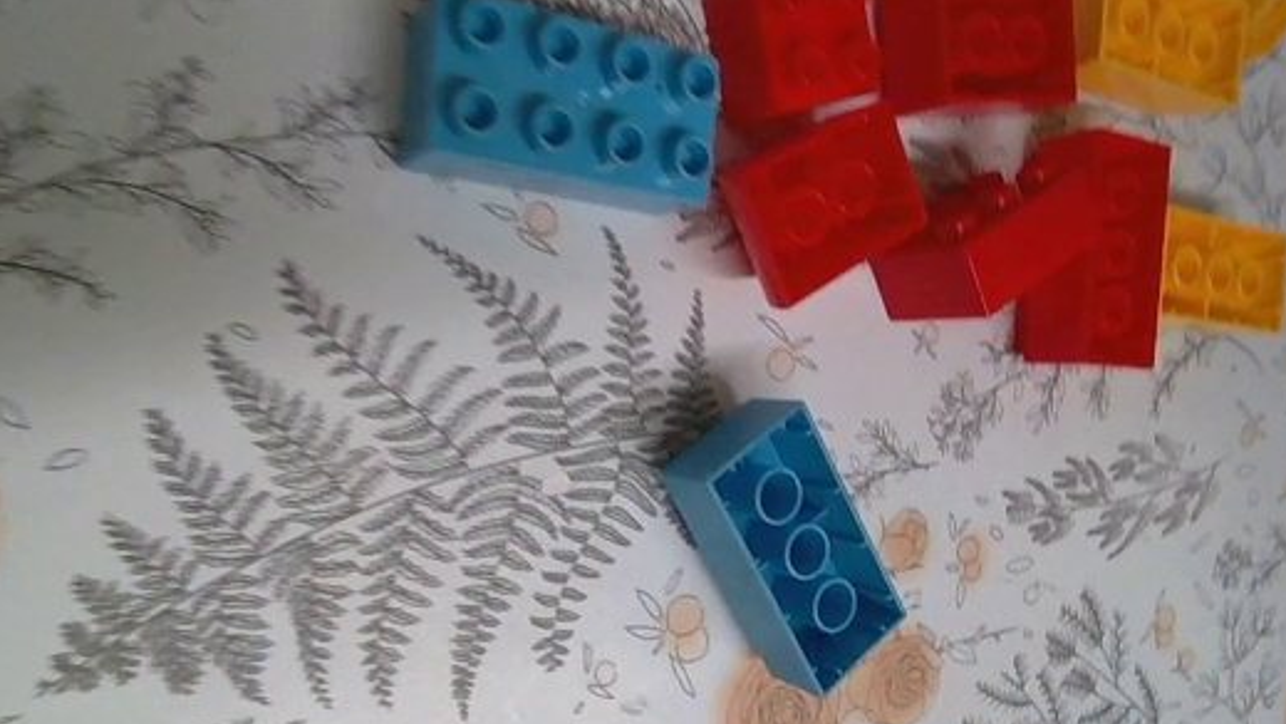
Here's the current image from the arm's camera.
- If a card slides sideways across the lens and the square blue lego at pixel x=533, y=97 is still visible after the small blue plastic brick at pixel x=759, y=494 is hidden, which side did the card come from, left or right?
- Right.
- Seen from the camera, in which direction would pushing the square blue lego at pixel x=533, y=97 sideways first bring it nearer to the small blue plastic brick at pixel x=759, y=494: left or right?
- Right.
